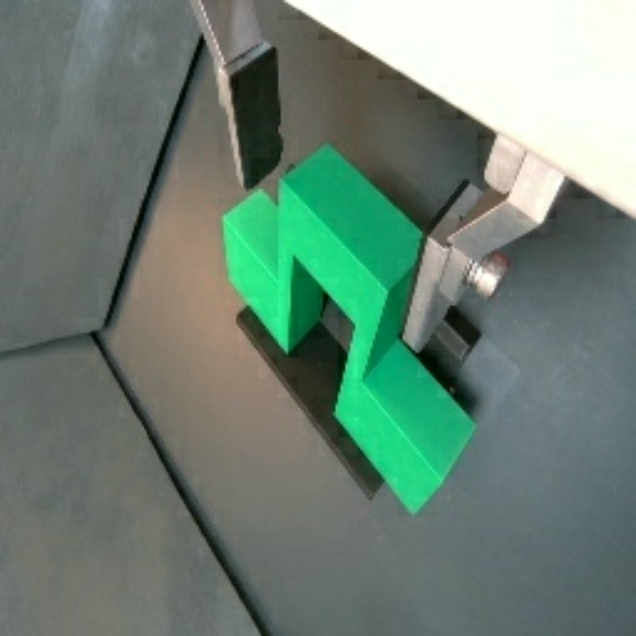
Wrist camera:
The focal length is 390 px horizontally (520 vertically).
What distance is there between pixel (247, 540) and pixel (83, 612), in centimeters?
Roughly 13.1 cm in a straight line.
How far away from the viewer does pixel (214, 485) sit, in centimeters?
Somewhere near 32.4 cm.
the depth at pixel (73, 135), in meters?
Its depth is about 0.315 m.
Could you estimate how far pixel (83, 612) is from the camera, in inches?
I'd estimate 11.7 in.
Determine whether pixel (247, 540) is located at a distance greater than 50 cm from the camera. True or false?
False
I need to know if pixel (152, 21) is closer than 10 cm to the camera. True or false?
False
